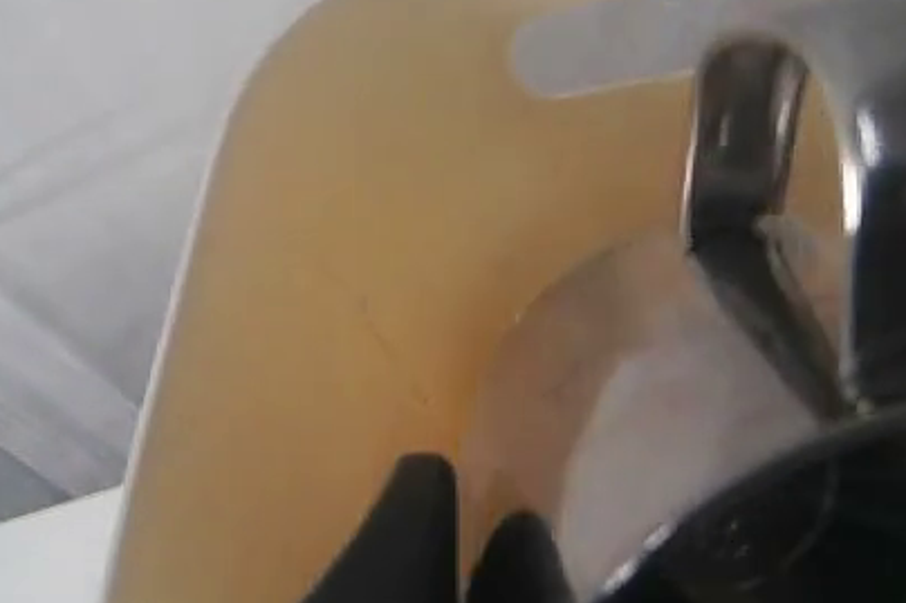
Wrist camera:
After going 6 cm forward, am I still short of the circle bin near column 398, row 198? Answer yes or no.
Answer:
yes
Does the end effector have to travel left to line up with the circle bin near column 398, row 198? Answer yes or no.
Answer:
yes
